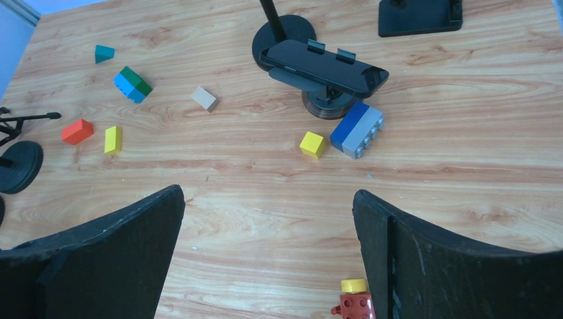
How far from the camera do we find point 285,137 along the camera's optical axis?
428 millimetres

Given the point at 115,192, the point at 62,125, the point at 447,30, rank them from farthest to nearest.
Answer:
1. the point at 62,125
2. the point at 115,192
3. the point at 447,30

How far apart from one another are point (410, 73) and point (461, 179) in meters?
0.16

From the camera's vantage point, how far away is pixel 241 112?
467 millimetres

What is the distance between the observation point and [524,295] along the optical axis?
47 mm

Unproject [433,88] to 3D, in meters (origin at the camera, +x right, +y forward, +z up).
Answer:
(0.212, 0.386, 0.094)

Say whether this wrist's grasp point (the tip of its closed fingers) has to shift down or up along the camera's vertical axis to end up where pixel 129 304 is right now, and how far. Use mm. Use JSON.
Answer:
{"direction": "down", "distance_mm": 33}

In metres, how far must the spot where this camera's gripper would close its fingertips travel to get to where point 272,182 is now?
0.26

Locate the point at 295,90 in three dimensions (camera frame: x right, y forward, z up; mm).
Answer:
(26, 451, 106)

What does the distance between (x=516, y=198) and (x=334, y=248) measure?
0.21 meters

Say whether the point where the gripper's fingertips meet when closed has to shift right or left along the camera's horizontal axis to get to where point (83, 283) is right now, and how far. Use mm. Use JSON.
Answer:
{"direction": "left", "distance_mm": 47}

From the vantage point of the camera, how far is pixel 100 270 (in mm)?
82

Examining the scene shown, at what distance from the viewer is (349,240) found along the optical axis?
1.153 feet

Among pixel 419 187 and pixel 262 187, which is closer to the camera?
pixel 419 187

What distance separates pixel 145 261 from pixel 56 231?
524mm

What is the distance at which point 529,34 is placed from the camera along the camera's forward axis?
0.37 metres

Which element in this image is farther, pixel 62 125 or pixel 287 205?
pixel 62 125

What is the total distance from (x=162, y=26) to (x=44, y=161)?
370mm

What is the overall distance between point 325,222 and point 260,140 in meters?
0.16

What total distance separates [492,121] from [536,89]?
6.6 cm

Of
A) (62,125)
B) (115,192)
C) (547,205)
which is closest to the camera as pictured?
(547,205)

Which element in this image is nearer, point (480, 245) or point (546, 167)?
point (480, 245)

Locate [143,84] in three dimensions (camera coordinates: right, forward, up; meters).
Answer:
(-0.252, 0.528, 0.138)

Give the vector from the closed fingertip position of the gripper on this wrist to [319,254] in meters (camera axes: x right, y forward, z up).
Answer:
(0.057, 0.206, -0.102)

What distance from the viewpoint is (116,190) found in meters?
0.49

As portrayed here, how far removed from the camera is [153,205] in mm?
115

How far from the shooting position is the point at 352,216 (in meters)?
0.36
